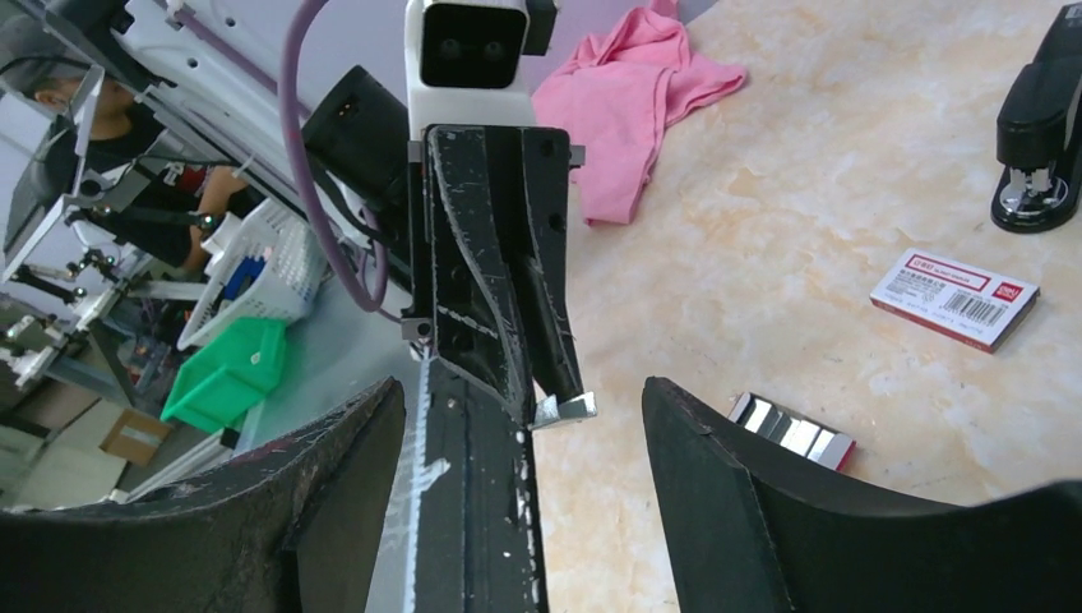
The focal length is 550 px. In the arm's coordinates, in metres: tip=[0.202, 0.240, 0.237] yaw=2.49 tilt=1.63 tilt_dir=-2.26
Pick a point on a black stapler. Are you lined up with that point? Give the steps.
Black stapler: pixel (1039, 124)
Going straight down, the gripper lands at: (783, 600)
Gap right in the image ≈ 0.200 m
Gap up in the image ≈ 0.160 m
Image right, in the arm's axes = (cos(yaw), sin(yaw)) = (cos(2.49), sin(2.49)) = (-0.795, 0.606)
Image up, in the arm's axes = (-sin(yaw), cos(yaw)) = (-0.606, -0.795)
Move = gap right × image right + gap up × image up = 0.200 × (-0.795, 0.606) + 0.160 × (-0.606, -0.795) = (-0.256, -0.006) m
New position = tip + move = (0.202, 0.240) + (-0.256, -0.006) = (-0.054, 0.234) m
Length of the move = √((-0.256)² + (-0.006)²) = 0.256 m
Lined up (within 0.02 m)? 0.256 ≥ 0.02, so no
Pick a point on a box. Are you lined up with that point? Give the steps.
Box: pixel (963, 300)
Going straight down, the gripper lands at: (783, 600)
Gap right in the image ≈ 0.142 m
Gap up in the image ≈ 0.120 m
Image right, in the arm's axes = (cos(yaw), sin(yaw)) = (cos(2.49), sin(2.49)) = (-0.795, 0.606)
Image up, in the arm's axes = (-sin(yaw), cos(yaw)) = (-0.606, -0.795)
Move = gap right × image right + gap up × image up = 0.142 × (-0.795, 0.606) + 0.120 × (-0.606, -0.795) = (-0.186, -0.009) m
New position = tip + move = (0.202, 0.240) + (-0.186, -0.009) = (0.016, 0.231) m
Length of the move = √((-0.186)² + (-0.009)²) = 0.186 m
Lined up (within 0.02 m)? 0.186 ≥ 0.02, so no
